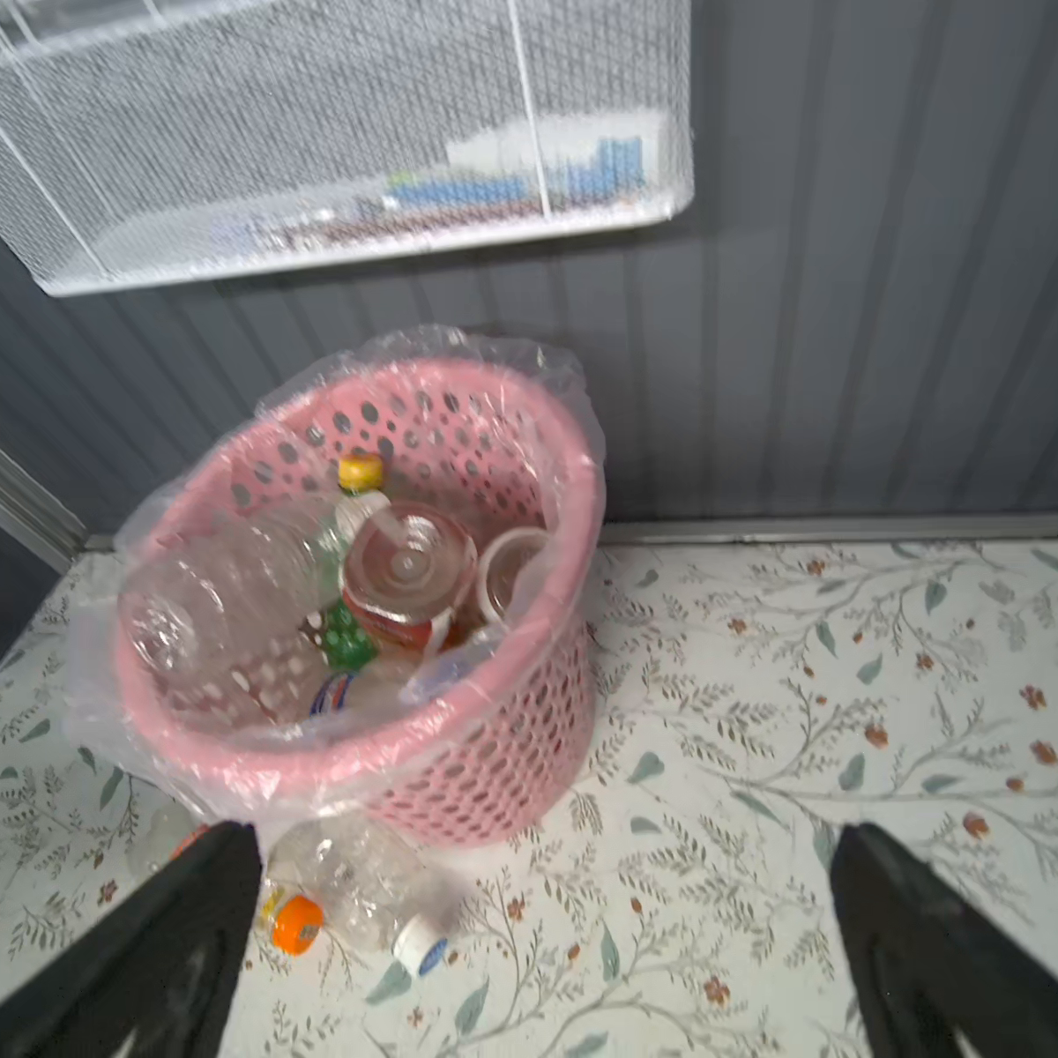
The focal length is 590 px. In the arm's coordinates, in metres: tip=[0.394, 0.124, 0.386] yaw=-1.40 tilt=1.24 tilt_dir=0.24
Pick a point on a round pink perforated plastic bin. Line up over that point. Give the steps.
Round pink perforated plastic bin: at (428, 413)
Where the gripper would land: (655, 1051)
Gap right in the image ~ -0.105 m
Gap up in the image ~ 0.309 m
Image right, in the arm's axes = (cos(yaw), sin(yaw)) = (cos(-1.40), sin(-1.40)) = (0.170, -0.985)
Image up, in the arm's axes = (-sin(yaw), cos(yaw)) = (0.985, 0.170)
Move = gap right * image right + gap up * image up = -0.105 * (0.170, -0.985) + 0.309 * (0.985, 0.170) = (0.287, 0.156) m
Target = tip + move = (0.394, 0.124) + (0.287, 0.156) = (0.681, 0.280) m
Distance to move = sqrt(0.287**2 + 0.156**2) = 0.327 m
Lined up already (within 0.02 m)? 0.327 >= 0.02, so no
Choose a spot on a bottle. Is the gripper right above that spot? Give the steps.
Bottle: at (345, 868)
Where the gripper would land: (655, 1051)
Gap right in the image ~ -0.194 m
Gap up in the image ~ 0.089 m
Image right, in the arm's axes = (cos(yaw), sin(yaw)) = (cos(-1.40), sin(-1.40)) = (0.170, -0.985)
Image up, in the arm's axes = (-sin(yaw), cos(yaw)) = (0.985, 0.170)
Move = gap right * image right + gap up * image up = -0.194 * (0.170, -0.985) + 0.089 * (0.985, 0.170) = (0.055, 0.206) m
Target = tip + move = (0.394, 0.124) + (0.055, 0.206) = (0.449, 0.330) m
Distance to move = sqrt(0.055**2 + 0.206**2) = 0.213 m
Lined up (within 0.02 m)? 0.213 >= 0.02, so no
